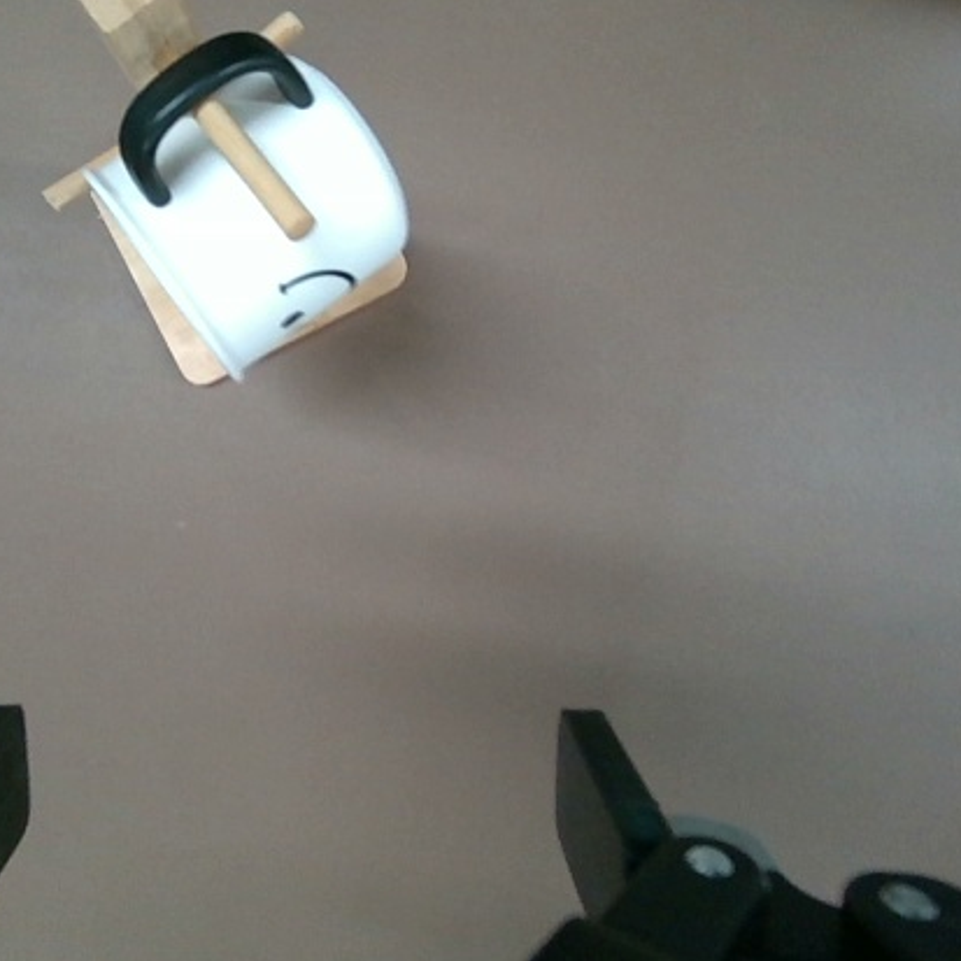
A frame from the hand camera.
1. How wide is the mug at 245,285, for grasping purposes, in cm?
about 8.8 centimeters
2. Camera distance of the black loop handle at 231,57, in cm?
about 26.8 centimeters
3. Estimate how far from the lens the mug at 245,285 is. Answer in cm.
about 30.7 centimeters
